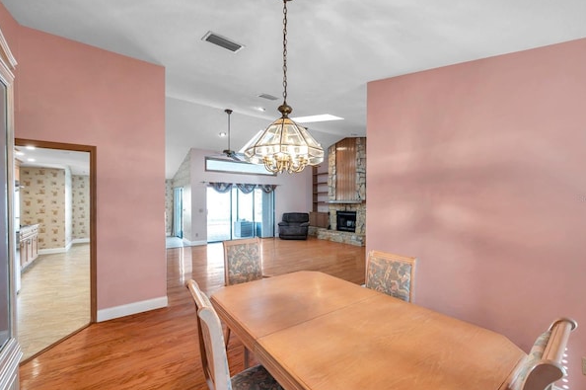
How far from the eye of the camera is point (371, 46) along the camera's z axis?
103 inches

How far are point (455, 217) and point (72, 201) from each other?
32.9ft

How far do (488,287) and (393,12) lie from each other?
8.35 ft

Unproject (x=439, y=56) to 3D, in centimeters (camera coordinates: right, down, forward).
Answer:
(146, -137, 261)

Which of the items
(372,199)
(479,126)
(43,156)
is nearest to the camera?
(479,126)

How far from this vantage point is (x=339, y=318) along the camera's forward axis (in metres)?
1.52

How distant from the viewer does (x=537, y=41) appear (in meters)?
2.14

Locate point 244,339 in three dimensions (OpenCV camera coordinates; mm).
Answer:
(-261, 778, 1409)

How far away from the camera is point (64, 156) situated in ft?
17.4

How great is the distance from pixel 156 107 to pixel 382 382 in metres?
3.65

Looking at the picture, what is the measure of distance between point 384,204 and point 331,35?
195cm

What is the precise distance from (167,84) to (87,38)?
4.28 ft

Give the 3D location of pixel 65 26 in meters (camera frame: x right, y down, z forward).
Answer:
(-2.18, -1.62, 2.58)

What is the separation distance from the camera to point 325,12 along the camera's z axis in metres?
2.17

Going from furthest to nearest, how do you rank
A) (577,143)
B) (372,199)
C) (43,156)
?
1. (43,156)
2. (372,199)
3. (577,143)

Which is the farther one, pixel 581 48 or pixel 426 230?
pixel 426 230

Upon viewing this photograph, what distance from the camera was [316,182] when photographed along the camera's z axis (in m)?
11.1

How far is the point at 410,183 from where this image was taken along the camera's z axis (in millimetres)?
2982

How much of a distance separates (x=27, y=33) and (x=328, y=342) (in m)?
3.88

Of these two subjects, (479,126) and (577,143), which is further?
(479,126)

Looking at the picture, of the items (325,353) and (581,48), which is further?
(581,48)

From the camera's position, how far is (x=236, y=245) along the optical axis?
8.69ft

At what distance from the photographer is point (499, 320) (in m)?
2.31
